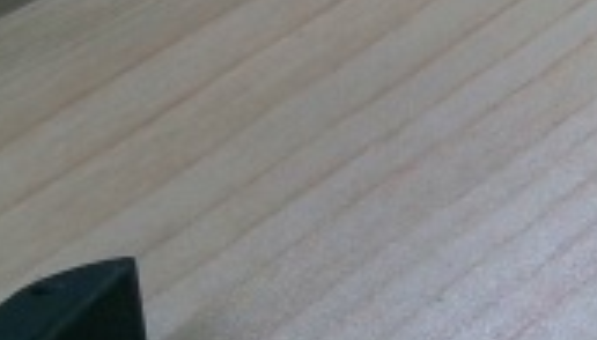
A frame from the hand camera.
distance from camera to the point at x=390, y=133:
0.146 m
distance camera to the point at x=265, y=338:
0.130 m
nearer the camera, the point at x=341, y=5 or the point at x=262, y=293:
the point at x=262, y=293
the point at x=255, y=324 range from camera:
0.131 m
